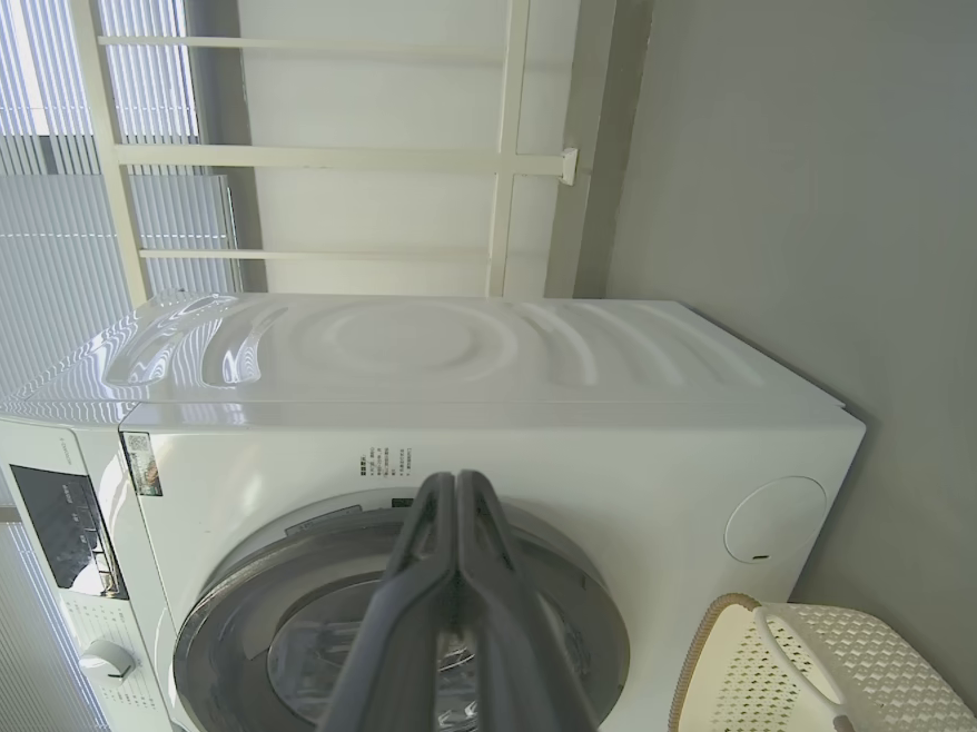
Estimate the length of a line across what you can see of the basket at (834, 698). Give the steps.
Physical span: about 26.1 cm
Edge pixels: (674, 698), (960, 698)
Span in the image = 960 - 674 = 286 px
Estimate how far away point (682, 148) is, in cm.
86.1
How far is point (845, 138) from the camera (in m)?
0.53
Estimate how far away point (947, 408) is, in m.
0.43
